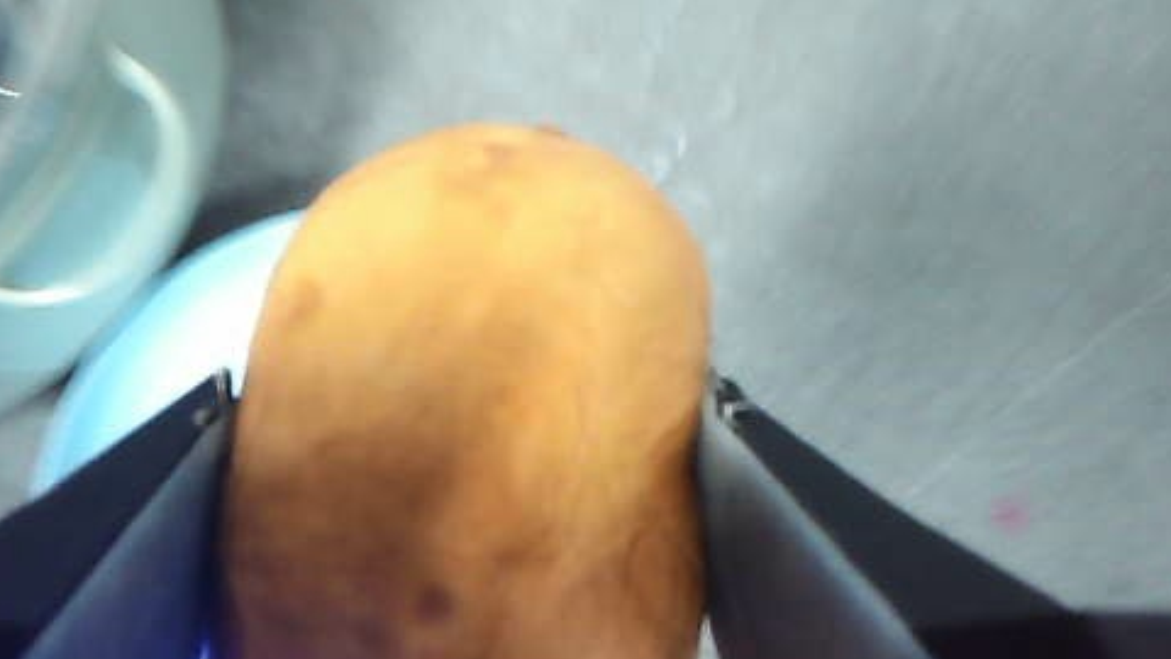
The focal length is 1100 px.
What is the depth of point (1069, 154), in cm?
37.8
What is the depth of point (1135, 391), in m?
0.358
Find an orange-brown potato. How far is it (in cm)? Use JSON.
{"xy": [462, 496], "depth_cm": 9.8}
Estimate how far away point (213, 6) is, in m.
0.373
